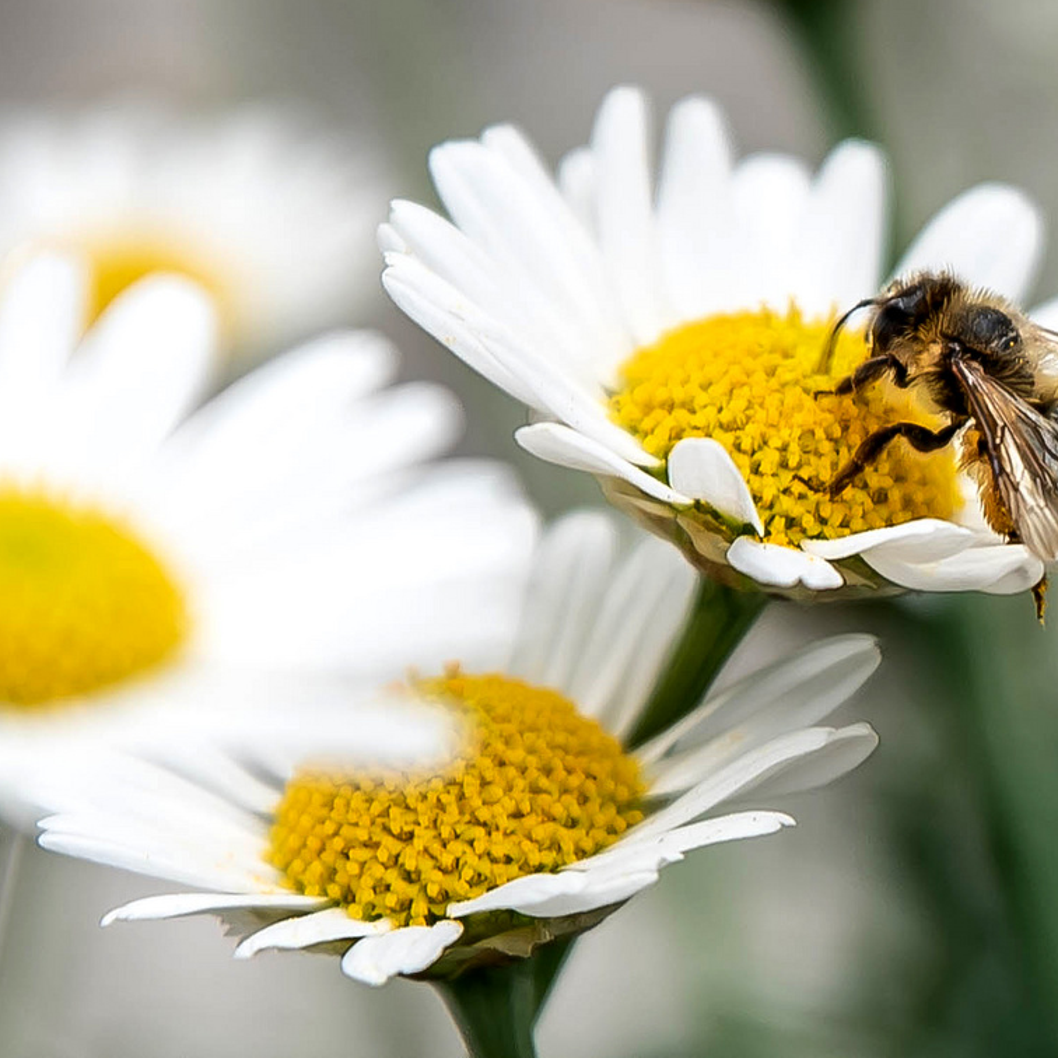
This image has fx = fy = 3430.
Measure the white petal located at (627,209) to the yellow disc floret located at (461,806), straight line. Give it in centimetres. 2cm
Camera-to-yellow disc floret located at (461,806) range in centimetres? 11cm
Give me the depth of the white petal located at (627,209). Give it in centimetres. 12cm
